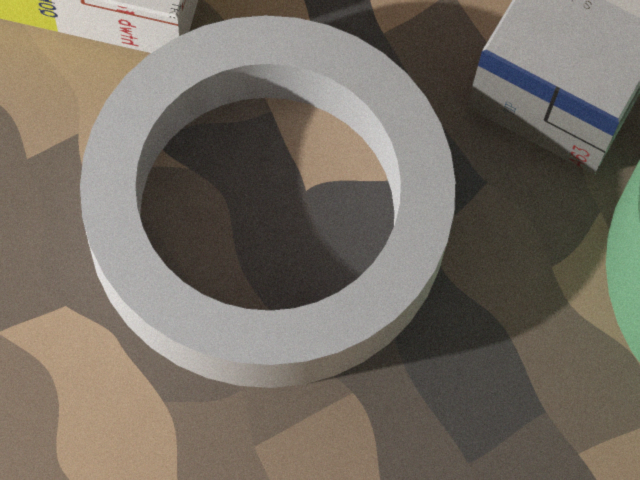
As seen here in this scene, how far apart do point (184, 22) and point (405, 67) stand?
70 mm

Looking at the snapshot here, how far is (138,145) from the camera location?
0.523m

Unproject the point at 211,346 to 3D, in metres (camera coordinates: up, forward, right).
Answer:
(-0.029, 0.504, -0.030)

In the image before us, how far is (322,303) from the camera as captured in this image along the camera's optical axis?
0.509 metres

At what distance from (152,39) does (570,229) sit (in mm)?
138

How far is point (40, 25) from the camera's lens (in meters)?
0.559

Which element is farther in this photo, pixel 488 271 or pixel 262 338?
pixel 488 271

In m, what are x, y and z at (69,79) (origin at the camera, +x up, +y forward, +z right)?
(0.049, 0.556, -0.077)

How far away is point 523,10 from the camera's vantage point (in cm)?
52.4

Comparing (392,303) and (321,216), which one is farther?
(321,216)

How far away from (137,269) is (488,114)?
4.73 inches

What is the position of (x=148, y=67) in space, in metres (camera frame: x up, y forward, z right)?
(0.050, 0.532, -0.050)

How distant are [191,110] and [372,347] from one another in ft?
0.300

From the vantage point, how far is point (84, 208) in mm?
516

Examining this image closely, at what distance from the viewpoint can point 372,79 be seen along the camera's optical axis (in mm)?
533

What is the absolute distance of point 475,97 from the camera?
547mm

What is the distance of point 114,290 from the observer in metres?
0.509

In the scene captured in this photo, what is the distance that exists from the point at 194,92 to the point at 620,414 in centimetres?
15.6

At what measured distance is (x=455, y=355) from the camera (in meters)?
0.530

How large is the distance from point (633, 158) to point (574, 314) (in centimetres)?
5.4
